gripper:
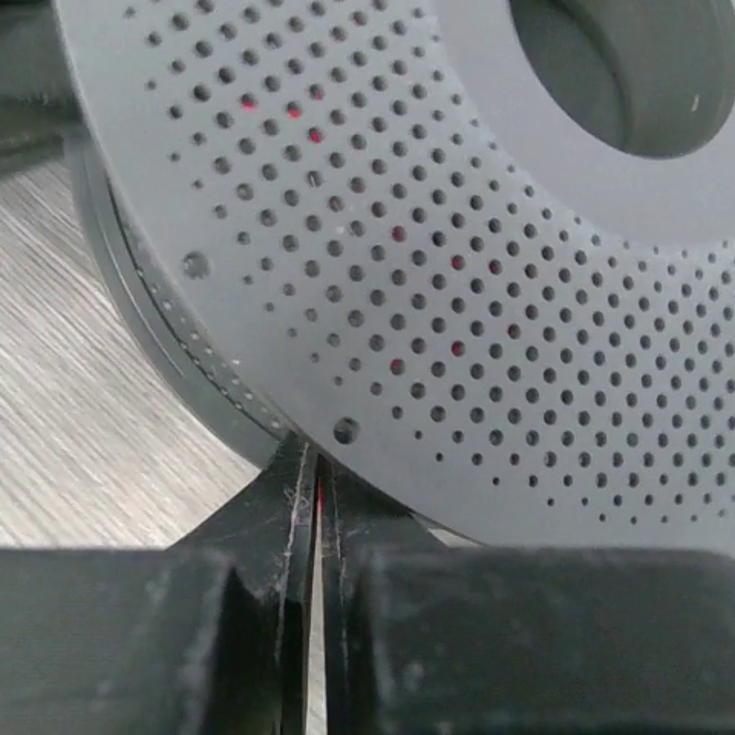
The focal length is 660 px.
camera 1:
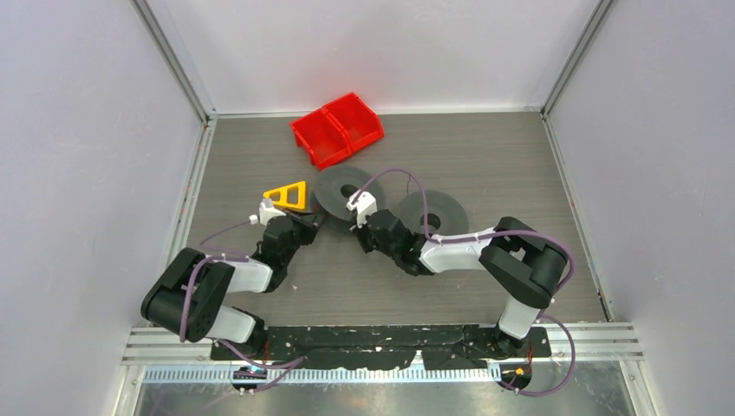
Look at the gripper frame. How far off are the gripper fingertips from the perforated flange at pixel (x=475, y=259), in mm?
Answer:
64 mm
